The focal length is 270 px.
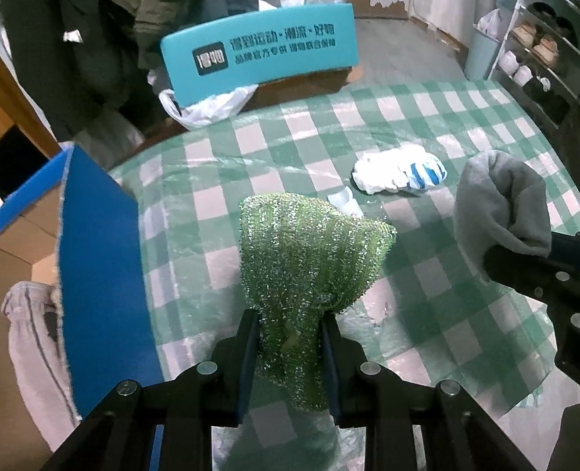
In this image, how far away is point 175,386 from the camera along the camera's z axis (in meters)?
0.06

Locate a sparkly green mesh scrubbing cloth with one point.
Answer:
(310, 259)

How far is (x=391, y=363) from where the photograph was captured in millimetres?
193

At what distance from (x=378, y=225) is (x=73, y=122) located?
55.2 cm

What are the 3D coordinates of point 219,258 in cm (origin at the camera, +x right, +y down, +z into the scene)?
(-6.2, 2.0, 23.1)

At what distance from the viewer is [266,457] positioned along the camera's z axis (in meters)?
0.16

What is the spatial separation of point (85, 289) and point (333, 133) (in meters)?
0.28

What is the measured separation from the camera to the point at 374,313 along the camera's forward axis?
21.6 centimetres

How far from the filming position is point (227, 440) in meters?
0.16

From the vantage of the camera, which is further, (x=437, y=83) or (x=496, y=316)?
(x=437, y=83)

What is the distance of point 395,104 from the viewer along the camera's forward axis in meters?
0.30

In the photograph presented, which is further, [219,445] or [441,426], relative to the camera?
[219,445]

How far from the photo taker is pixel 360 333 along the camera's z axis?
208mm

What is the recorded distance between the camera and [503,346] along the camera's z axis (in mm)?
178

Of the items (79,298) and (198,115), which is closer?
(79,298)

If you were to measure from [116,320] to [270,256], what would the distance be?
13.0 centimetres

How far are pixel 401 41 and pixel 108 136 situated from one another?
4.687 feet

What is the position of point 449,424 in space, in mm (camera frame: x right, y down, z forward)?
(41, 47, 47)
